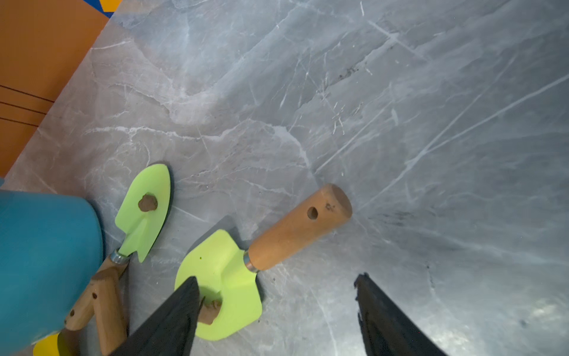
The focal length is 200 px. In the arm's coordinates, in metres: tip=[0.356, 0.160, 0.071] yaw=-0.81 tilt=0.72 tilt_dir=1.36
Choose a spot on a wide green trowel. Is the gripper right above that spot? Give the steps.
Wide green trowel: pixel (221, 258)
Where the gripper would land: (314, 256)
Error right in the image ≈ -0.082 m
Error up in the image ≈ -0.011 m
Image right, in the arm's axes = (cos(yaw), sin(yaw)) = (cos(-0.81), sin(-0.81)) = (0.689, -0.724)
Image up, in the arm's axes = (-sin(yaw), cos(yaw)) = (0.724, 0.689)
Move = error right · image right + error up · image up = -0.082 · (0.689, -0.724) + (-0.011) · (0.724, 0.689) = (-0.064, 0.052) m
Target = tip + move = (0.356, 0.160) + (-0.064, 0.052) = (0.292, 0.212) m
Length of the move = √((-0.064)² + 0.052²) = 0.082 m
Lined up (within 0.02 m)? 0.082 ≥ 0.02, so no
